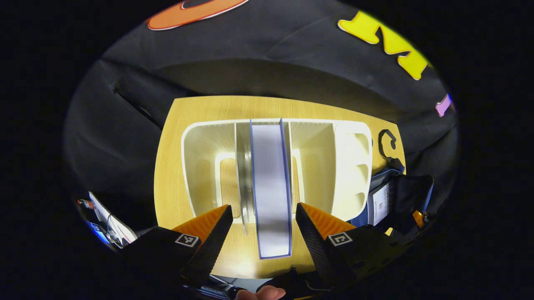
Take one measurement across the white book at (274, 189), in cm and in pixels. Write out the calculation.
True size ~ 3.2 cm
Endpoints: (253, 191), (288, 188)
Apparent size = sqrt((288 - 253)**2 + (191 - 188)**2) = 35 px
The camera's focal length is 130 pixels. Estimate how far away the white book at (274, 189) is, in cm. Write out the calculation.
Depth = focal length * true size / apparent size = 130 * 3.2 / 35 = 11.9 cm
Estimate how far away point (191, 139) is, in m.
0.182
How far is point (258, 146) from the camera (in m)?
0.122
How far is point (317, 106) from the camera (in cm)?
41.1
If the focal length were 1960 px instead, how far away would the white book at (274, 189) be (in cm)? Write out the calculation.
Depth = focal length * true size / apparent size = 1960 * 3.2 / 35 = 179.2 cm
